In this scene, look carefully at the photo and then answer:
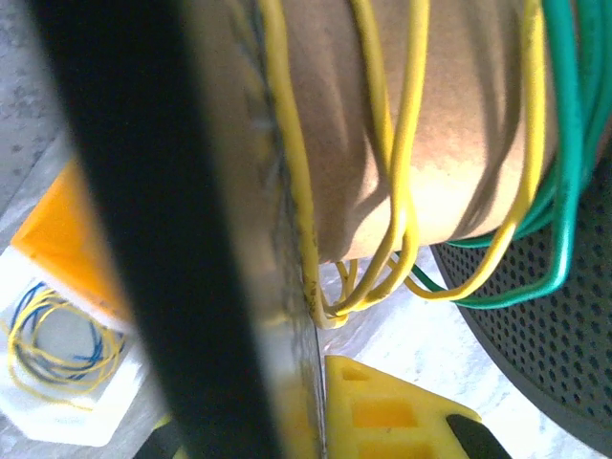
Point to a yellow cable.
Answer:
(401, 179)

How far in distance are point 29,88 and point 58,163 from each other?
10.2 centimetres

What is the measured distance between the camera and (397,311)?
0.377m

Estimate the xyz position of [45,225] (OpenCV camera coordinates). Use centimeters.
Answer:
(-27.7, -0.5, 38.8)

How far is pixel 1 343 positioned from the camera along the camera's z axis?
0.380m

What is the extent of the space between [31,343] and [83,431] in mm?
112

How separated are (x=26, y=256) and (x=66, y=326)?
3.52 inches

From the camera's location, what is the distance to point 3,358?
1.210ft

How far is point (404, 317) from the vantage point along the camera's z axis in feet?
1.228

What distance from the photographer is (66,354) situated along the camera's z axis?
1.295 feet

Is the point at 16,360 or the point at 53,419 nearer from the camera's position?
the point at 53,419

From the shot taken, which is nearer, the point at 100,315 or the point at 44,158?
the point at 100,315

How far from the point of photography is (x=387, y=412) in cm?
7.0

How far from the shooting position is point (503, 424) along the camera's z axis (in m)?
0.343

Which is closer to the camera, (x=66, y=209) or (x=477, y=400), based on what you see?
(x=477, y=400)

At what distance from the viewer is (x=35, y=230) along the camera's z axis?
380mm

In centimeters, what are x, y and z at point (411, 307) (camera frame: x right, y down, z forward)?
(10.1, 7.7, 37.5)

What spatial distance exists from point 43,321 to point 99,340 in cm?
6.9

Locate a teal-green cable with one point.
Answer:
(564,143)
